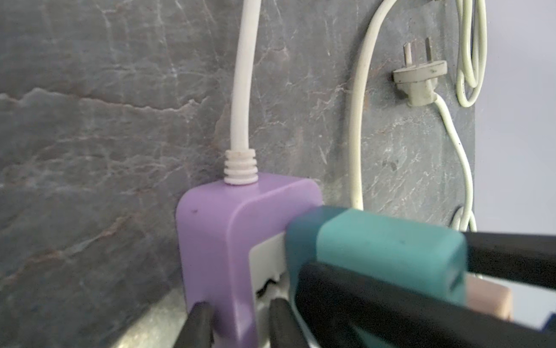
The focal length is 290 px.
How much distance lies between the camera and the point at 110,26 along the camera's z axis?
82 mm

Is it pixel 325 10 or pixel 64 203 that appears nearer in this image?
pixel 64 203

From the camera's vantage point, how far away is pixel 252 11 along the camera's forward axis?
11.0 centimetres

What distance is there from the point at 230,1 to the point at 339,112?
0.093 meters

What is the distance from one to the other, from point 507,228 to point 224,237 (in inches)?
20.24

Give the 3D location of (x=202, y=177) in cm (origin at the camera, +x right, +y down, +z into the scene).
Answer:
(-3.0, 0.1, 11.2)

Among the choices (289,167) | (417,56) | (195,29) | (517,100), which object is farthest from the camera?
(517,100)

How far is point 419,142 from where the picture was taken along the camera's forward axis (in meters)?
0.281

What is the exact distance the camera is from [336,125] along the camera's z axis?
0.181 m

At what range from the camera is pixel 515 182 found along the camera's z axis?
0.455 meters

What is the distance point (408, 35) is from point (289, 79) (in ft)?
0.523

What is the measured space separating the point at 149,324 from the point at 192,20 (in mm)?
106

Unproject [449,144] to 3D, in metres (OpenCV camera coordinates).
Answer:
(0.185, -0.032, 0.349)

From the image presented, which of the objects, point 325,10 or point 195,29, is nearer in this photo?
point 195,29

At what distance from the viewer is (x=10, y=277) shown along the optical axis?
0.069m

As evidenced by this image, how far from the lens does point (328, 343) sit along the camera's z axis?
87 millimetres

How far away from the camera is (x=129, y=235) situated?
92 mm

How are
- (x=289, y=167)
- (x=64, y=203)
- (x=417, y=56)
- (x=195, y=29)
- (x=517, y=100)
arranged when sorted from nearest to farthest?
(x=64, y=203) → (x=195, y=29) → (x=289, y=167) → (x=417, y=56) → (x=517, y=100)

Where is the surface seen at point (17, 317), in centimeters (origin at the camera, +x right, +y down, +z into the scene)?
(-7.1, 3.7, 7.1)

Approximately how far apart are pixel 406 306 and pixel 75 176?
9.3 cm

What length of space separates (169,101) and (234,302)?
0.067 meters

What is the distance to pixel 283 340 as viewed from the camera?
0.257 feet

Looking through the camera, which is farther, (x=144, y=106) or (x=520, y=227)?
(x=520, y=227)
